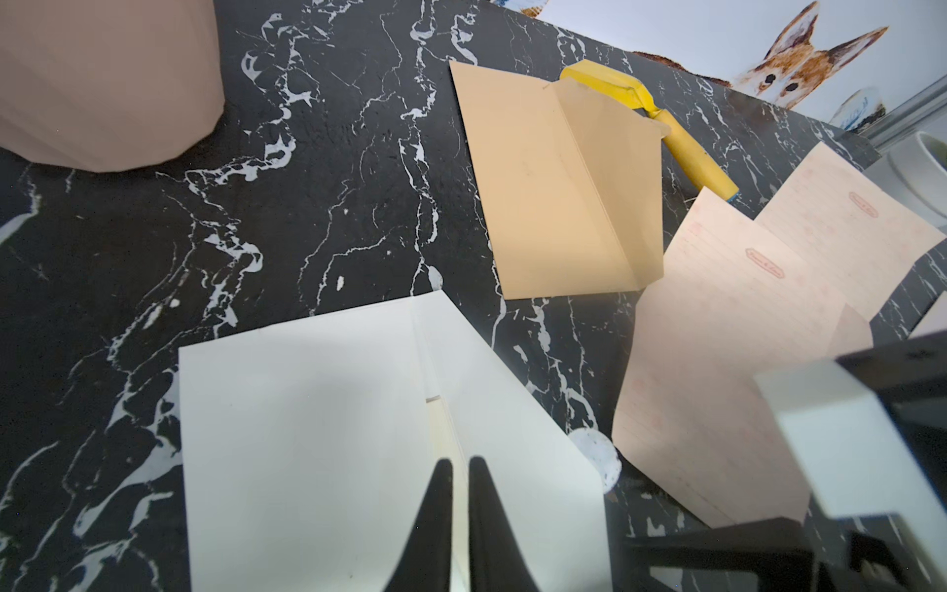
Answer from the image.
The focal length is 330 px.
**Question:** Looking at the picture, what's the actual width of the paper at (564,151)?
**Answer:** Approximately 0.141 m.

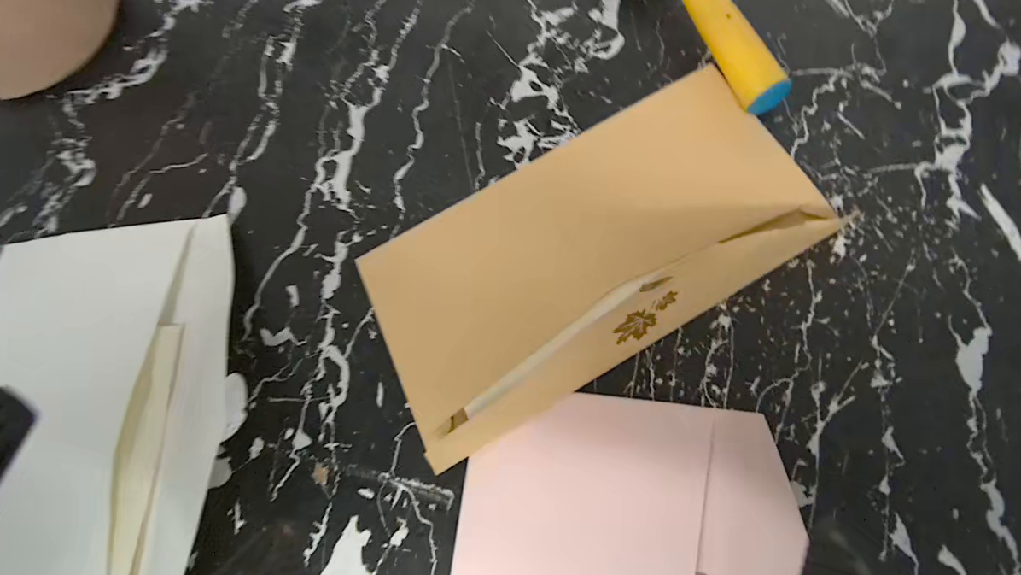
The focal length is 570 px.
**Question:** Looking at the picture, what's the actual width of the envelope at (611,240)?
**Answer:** Approximately 0.106 m.

